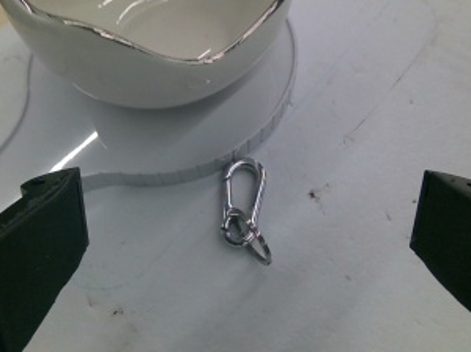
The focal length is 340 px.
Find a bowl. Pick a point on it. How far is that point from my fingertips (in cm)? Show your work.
Where the fingertips would meet: pixel (245, 182), depth: about 11.2 cm
Bowl: pixel (152, 38), depth: about 21.1 cm
Ahead = object depth - fingertip depth = 21.1 - 11.2 = 9.9 cm
Right of the fingertips: about -4.8 cm
Down from the fingertips: about -8.4 cm
Distance = sqrt(ahead^2 + right^2 + down^2) = sqrt(9.9^2 + (-4.8)^2 + (-8.4)^2) = 13.8 cm
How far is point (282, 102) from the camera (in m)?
0.193
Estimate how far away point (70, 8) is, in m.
0.192
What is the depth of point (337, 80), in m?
0.213
